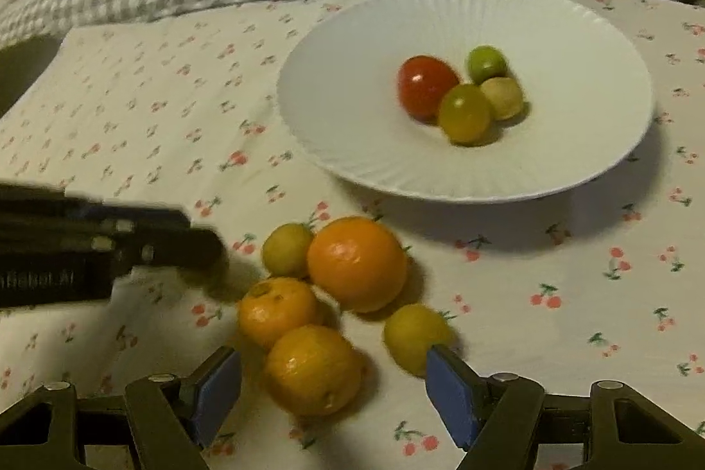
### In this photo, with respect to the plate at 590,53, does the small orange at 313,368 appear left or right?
left

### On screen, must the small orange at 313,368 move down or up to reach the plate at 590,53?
up

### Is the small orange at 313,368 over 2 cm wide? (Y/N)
Y

